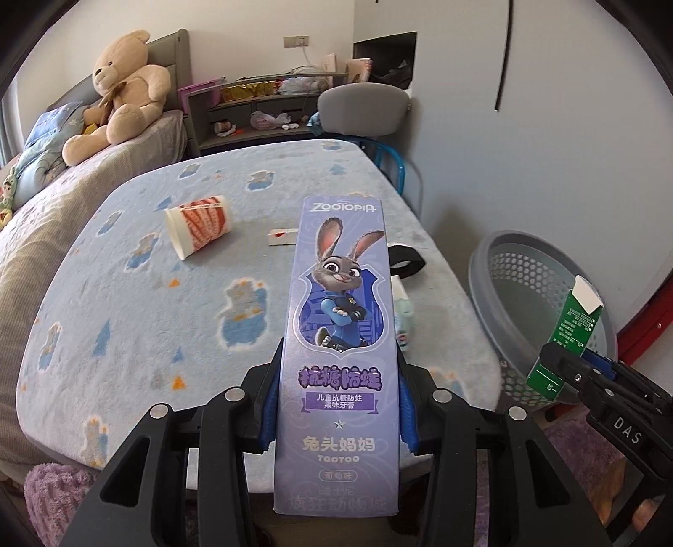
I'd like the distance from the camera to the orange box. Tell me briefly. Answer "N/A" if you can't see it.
N/A
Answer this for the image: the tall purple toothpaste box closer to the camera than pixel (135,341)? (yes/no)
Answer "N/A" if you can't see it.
Yes.
